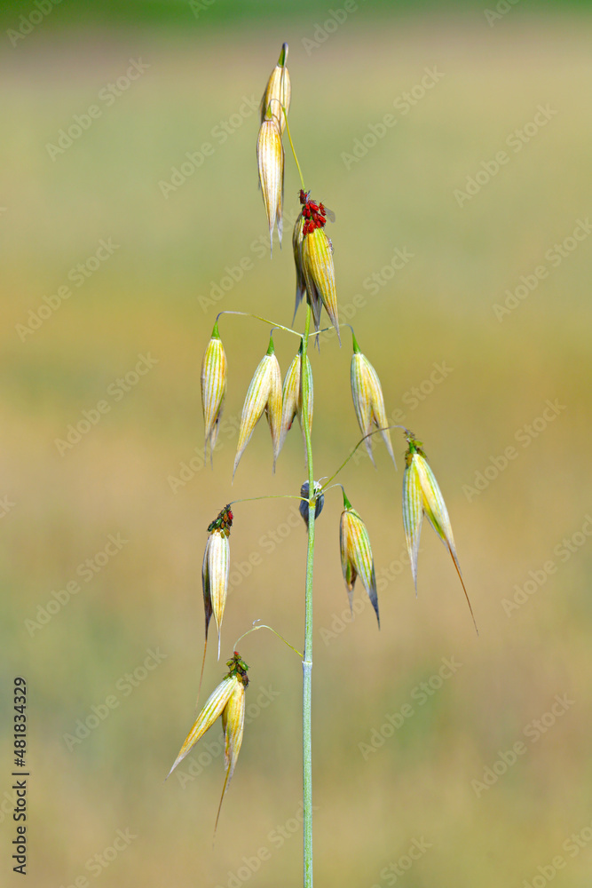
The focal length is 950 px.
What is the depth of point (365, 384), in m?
0.18
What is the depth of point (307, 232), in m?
0.16
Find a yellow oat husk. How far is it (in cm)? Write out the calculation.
Position in the image: (426, 504)
Endpoints: (406, 435), (477, 634)
Apparent span = √((477 − 406)² + (634 − 435)²) = 211 px
Physical span ≈ 3.7 cm
Distance from the camera = focal length × physical span ÷ apparent span = 950 × 3.7 ÷ 211 = 16.7 cm
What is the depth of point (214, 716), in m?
0.17
